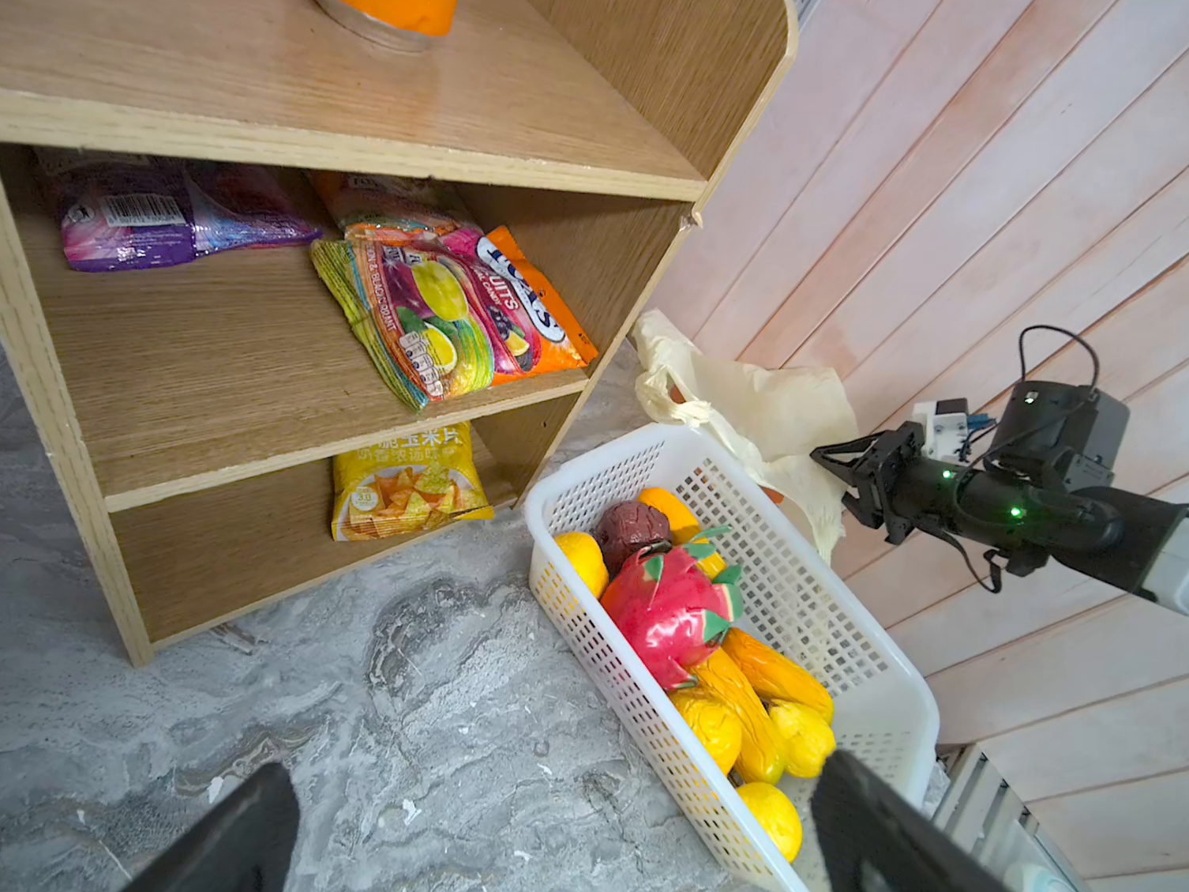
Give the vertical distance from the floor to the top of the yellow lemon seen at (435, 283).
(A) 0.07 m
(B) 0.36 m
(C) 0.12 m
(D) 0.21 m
D
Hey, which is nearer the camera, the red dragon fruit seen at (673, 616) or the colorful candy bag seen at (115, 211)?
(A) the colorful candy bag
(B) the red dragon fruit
A
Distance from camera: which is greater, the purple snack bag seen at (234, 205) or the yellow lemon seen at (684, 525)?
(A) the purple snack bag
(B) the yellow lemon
B
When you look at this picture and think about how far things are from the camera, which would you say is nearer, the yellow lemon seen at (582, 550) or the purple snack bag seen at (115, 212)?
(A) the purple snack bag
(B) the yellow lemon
A
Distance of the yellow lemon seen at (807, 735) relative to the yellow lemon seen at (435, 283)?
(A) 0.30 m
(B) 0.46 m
B
